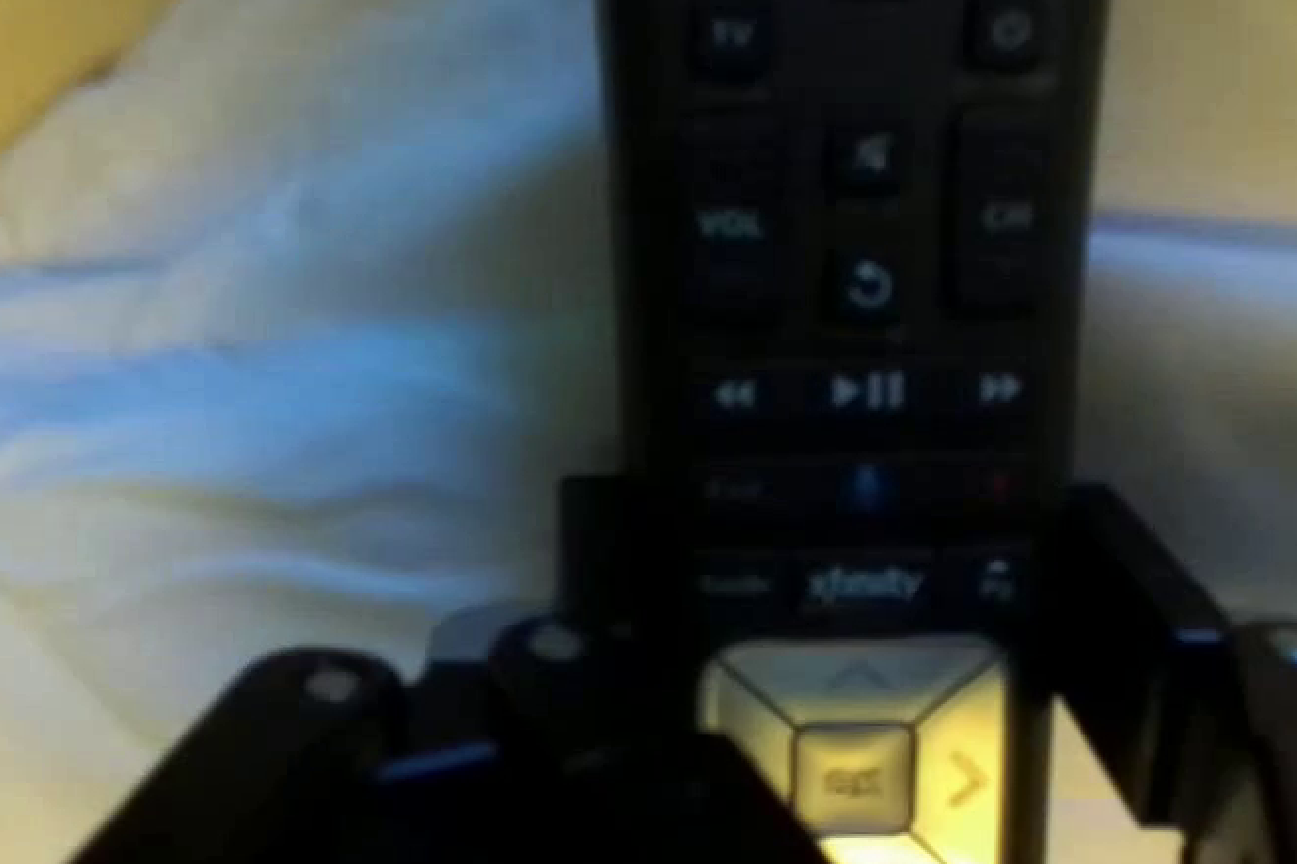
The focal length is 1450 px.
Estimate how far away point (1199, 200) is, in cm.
15.5
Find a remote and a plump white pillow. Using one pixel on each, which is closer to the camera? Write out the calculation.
Remote: pixel (855, 0), depth: about 12.8 cm
Plump white pillow: pixel (161, 435), depth: about 18.8 cm
Depths: 12.8 < 18.8
Answer: remote
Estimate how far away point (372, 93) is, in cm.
18.9
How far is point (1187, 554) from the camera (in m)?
0.16
